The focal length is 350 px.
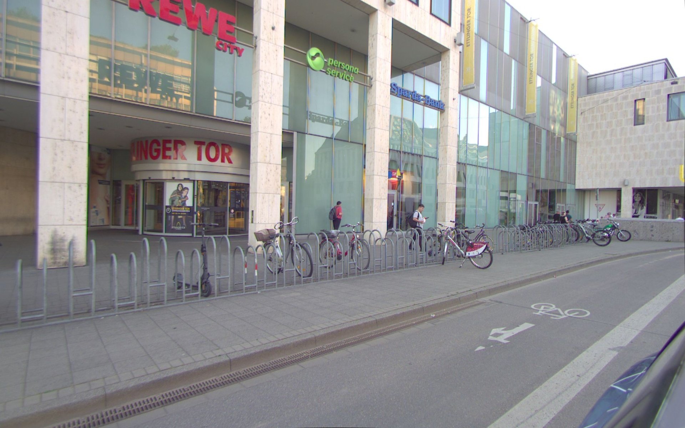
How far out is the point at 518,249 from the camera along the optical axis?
13.1 metres

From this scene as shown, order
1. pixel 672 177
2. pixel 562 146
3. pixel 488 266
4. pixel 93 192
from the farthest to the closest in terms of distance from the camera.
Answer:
1. pixel 562 146
2. pixel 672 177
3. pixel 93 192
4. pixel 488 266

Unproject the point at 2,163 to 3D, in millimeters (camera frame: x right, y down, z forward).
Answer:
(-13070, -1734, 13787)

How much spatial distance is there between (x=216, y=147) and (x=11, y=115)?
672cm

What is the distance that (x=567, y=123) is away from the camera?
36450 mm

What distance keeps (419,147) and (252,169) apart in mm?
12742

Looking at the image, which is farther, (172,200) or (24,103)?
(172,200)

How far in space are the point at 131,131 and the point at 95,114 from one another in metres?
2.54

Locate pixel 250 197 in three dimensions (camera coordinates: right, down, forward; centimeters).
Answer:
(-274, -38, 1105)

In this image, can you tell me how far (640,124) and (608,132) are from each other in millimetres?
2623

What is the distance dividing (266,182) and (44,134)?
212 inches

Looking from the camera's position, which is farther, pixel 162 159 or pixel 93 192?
pixel 93 192

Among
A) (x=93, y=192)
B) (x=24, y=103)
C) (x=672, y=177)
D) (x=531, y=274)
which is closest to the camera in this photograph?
(x=531, y=274)

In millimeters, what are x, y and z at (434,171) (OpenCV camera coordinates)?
(5984, -2307, 22046)

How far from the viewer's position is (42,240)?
25.1ft

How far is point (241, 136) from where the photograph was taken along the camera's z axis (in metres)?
14.9

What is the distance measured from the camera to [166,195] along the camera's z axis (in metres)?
15.4

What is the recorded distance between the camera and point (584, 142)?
1522 inches

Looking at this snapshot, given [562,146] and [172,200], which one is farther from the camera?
[562,146]

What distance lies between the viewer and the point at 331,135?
16.9 meters

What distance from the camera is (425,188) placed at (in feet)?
70.7

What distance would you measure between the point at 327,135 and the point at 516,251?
9332mm

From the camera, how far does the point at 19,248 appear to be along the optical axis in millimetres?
10521
